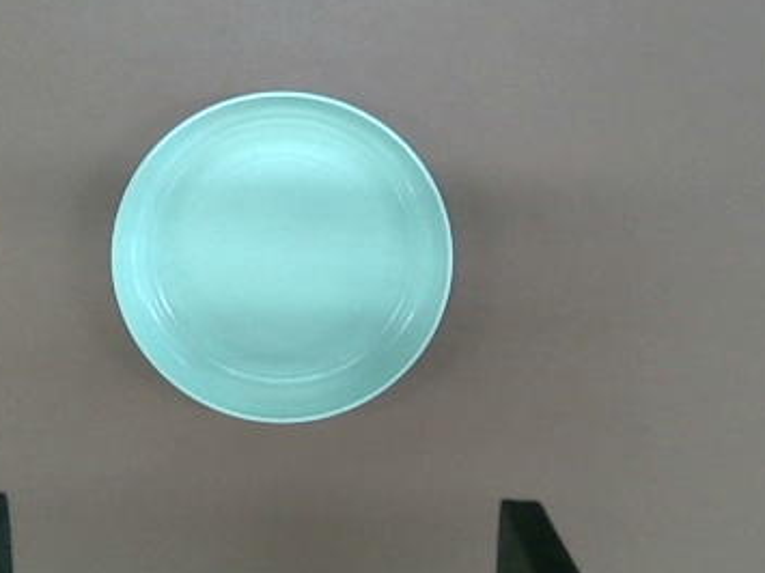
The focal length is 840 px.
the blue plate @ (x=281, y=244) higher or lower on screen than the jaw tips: Higher.
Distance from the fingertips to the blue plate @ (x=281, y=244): 34.4 centimeters.
